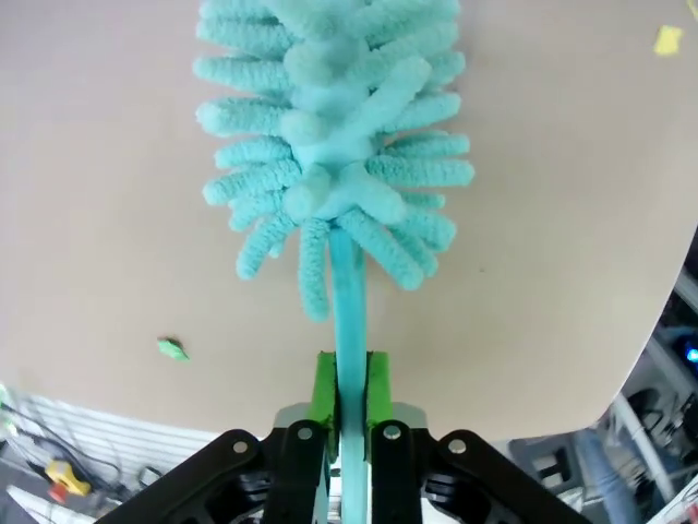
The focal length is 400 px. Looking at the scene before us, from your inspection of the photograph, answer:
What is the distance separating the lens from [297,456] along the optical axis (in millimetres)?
92

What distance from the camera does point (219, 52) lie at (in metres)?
0.178

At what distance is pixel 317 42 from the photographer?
0.276ft

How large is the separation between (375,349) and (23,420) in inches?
30.36

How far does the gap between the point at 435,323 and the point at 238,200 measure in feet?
0.622

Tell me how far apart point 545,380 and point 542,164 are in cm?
19.0

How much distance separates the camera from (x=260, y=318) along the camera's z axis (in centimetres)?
26.4

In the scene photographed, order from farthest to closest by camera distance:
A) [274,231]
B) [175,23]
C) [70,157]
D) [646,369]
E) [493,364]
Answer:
[646,369] > [493,364] > [70,157] > [175,23] > [274,231]

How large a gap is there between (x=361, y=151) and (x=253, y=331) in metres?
0.203

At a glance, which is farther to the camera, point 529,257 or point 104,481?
point 104,481

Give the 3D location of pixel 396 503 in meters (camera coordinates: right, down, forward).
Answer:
(0.011, 0.052, 0.076)

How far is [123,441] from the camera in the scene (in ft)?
1.925

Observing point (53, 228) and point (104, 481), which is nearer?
point (53, 228)

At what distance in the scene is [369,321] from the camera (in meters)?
0.265

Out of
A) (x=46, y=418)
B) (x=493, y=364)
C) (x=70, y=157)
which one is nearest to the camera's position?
(x=70, y=157)

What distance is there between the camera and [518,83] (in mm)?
185

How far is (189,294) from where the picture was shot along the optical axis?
0.255 meters

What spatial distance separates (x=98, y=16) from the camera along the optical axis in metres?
0.161

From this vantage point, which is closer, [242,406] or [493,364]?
[493,364]

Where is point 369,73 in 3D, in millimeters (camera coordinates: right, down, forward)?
(5, -46, 86)

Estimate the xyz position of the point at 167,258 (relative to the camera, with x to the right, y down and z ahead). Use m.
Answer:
(-0.119, -0.007, 0.241)

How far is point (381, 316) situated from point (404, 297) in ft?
0.068

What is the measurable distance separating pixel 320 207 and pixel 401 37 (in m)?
0.048
